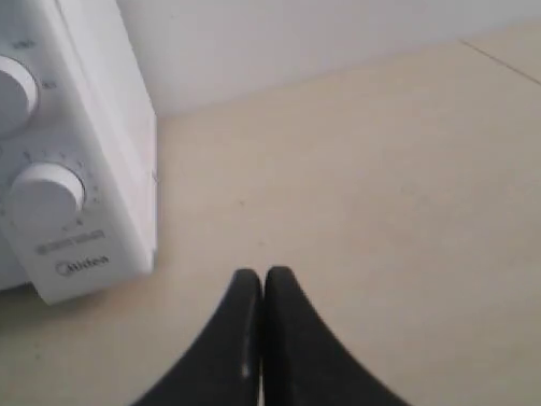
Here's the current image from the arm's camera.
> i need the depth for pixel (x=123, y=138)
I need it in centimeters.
39.5 cm
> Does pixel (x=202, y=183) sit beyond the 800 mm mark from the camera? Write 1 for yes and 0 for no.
0
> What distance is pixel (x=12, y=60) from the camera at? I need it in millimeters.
291 mm
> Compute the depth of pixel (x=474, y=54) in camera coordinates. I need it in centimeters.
65.7 cm
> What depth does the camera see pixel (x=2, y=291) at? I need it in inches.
18.0 in
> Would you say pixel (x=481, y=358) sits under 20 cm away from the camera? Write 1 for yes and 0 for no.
0
